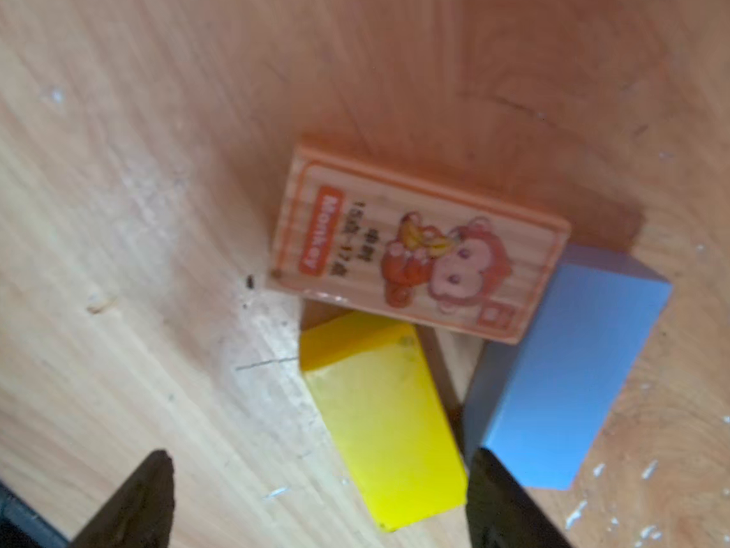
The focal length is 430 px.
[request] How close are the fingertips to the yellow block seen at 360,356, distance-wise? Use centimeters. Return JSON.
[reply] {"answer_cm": 2.5}
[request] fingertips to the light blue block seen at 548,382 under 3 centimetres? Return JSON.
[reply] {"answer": false}
